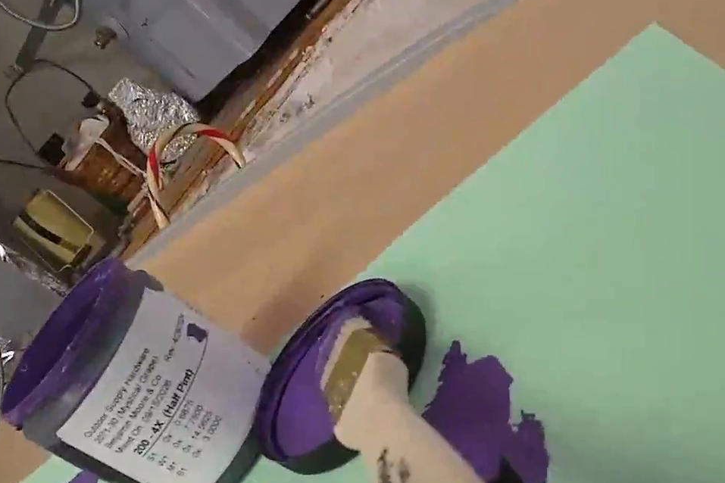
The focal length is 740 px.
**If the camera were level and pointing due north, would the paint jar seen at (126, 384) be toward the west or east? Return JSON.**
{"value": "west"}

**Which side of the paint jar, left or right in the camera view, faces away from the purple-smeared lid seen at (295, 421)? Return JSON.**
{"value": "left"}

